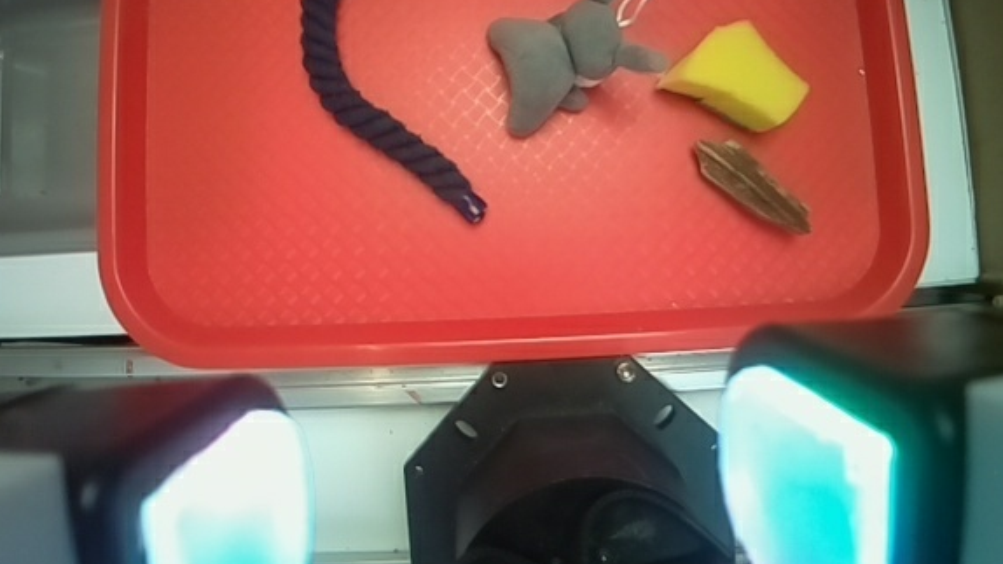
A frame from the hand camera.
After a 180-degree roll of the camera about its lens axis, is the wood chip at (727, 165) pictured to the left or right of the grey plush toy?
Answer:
Left.
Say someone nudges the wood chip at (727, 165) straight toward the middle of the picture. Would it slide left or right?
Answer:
Left.
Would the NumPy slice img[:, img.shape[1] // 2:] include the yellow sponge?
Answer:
Yes.
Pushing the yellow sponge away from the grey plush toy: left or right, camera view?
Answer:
Right.
